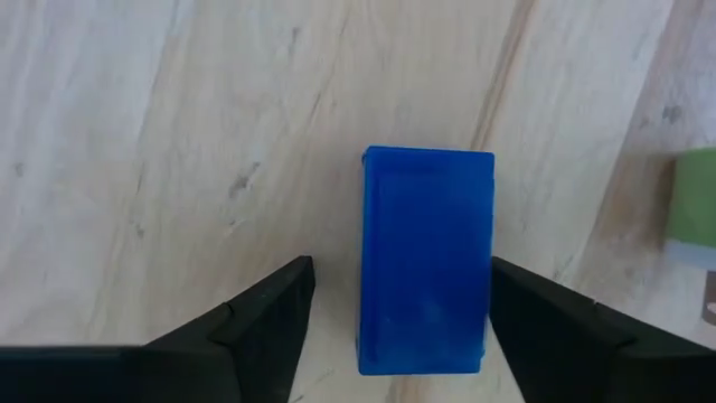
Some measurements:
jaw alignment to the blue block at (426, 260): 7 mm right; 11 mm up.
L/R of the green clip at (697, 207) w.r.t. gripper: Right.
